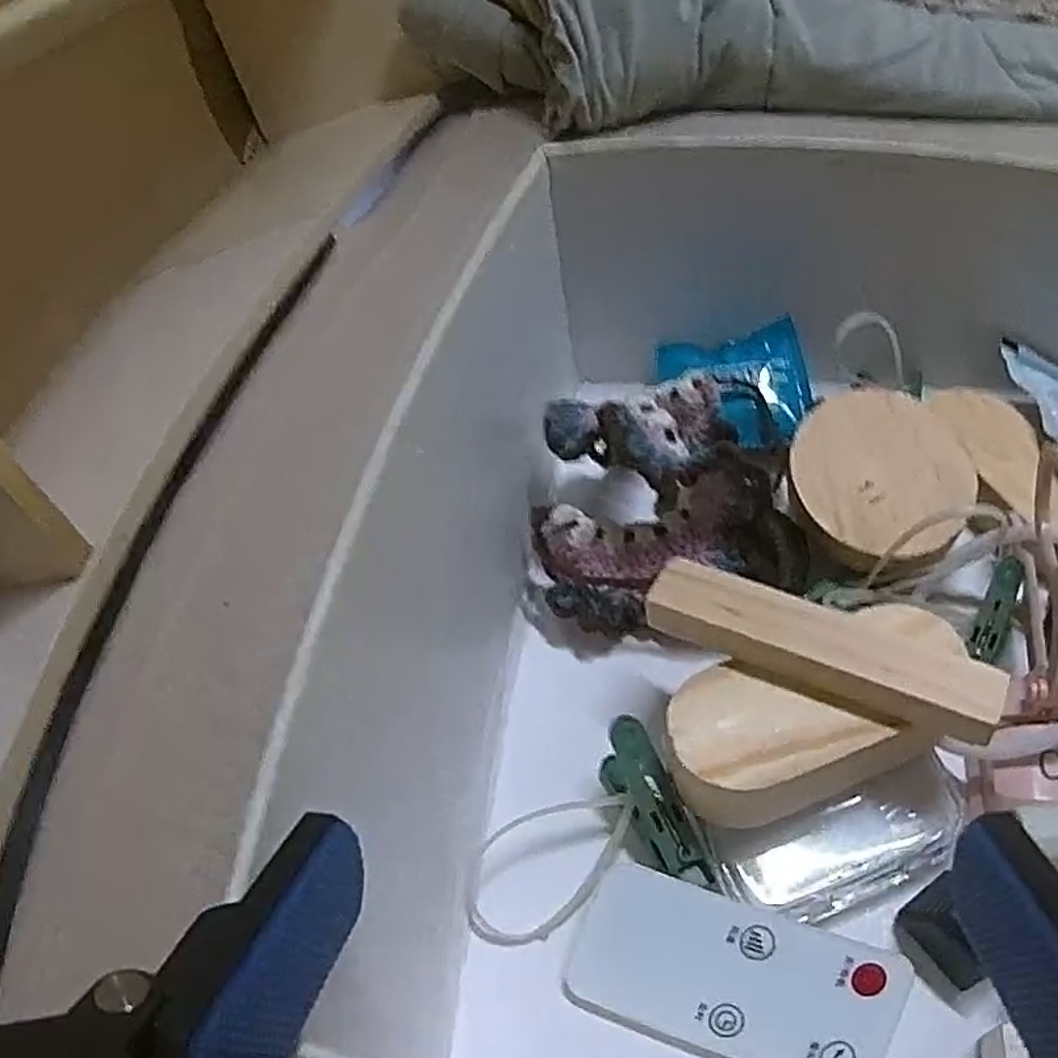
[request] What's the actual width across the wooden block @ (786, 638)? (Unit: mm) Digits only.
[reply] 22
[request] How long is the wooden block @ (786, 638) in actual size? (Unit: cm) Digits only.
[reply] 9.6
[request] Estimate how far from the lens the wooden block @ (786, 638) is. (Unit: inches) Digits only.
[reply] 7.9
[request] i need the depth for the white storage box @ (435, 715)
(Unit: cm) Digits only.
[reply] 18.8
